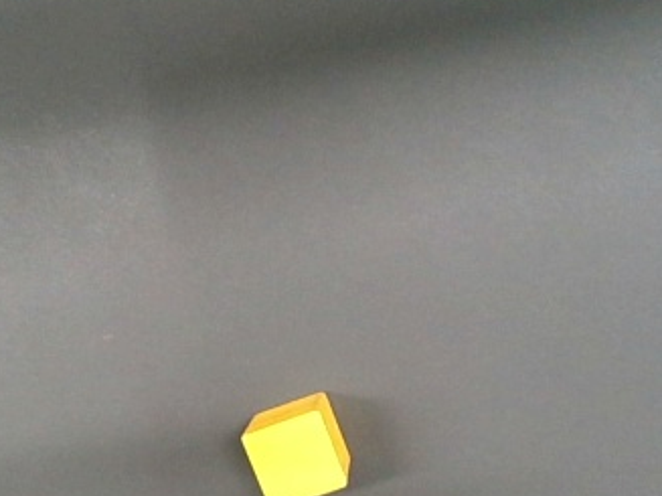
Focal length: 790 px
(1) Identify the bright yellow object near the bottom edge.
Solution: It is a yellow cube-shaped block.
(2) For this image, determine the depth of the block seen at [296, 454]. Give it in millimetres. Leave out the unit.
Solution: 457
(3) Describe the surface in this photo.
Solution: A plain, smooth grey surface
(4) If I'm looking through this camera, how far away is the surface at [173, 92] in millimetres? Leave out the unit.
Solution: 502
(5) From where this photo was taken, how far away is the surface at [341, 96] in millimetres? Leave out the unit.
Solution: 496
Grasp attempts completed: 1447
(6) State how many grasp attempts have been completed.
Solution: 1447 grasp attempts have been completed.
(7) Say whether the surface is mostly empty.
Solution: Yes, mostly empty
